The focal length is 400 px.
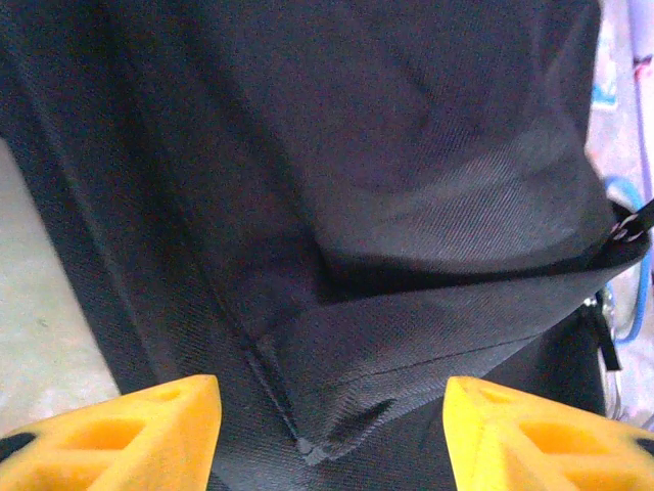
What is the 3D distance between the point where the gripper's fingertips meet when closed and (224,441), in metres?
0.067

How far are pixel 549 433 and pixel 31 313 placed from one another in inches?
7.09

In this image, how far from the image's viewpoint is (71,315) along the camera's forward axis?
0.543 feet

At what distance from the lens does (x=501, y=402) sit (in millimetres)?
77

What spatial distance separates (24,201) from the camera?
0.518 ft

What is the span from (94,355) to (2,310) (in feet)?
0.124

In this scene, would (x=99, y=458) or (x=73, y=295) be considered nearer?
(x=99, y=458)

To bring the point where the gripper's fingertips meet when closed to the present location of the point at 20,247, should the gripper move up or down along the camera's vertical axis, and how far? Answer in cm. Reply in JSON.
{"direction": "up", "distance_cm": 2.9}

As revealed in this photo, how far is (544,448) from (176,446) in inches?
2.60

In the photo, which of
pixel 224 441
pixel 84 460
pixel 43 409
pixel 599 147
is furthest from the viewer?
pixel 599 147

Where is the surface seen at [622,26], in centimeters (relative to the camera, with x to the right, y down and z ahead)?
(38.1, -28.2, 51.4)

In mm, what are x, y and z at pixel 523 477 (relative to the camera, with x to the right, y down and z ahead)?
(29, 34, 58)

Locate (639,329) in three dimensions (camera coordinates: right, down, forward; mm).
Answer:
(391, 106, 497)

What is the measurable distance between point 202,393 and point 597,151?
1.719ft

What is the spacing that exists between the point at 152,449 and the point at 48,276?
134mm

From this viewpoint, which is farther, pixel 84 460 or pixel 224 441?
pixel 224 441

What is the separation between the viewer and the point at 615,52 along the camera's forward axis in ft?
1.626

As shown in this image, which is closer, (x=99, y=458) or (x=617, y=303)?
(x=99, y=458)

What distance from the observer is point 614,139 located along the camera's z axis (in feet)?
1.601

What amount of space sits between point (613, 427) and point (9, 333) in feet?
0.631

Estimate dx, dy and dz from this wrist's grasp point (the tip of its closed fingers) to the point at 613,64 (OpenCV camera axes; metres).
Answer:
(0.340, -0.244, 0.378)

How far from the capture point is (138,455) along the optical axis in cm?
5.9

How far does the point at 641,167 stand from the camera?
0.537 m

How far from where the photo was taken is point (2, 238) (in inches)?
6.05

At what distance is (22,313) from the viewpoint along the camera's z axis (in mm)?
157

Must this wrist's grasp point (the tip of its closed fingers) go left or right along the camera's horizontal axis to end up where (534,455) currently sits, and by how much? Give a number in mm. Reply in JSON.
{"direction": "right", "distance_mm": 30}

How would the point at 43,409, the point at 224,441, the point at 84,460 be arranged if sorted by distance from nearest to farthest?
the point at 84,460, the point at 224,441, the point at 43,409
